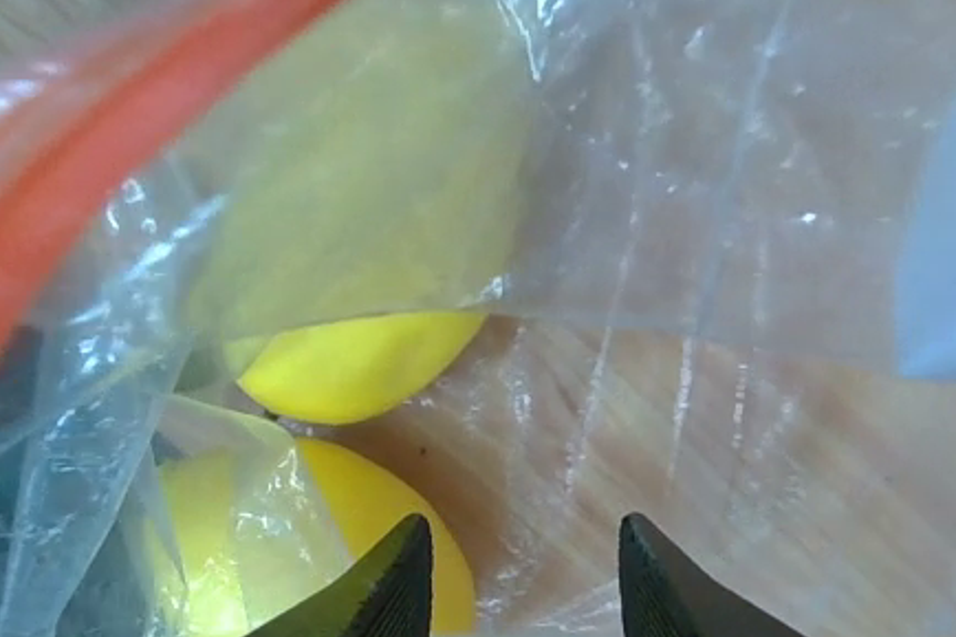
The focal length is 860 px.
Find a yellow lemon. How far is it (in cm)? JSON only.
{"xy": [373, 195], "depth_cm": 20.4}
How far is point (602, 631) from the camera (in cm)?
23.1
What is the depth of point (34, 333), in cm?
17.0
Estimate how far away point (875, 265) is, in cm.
19.3
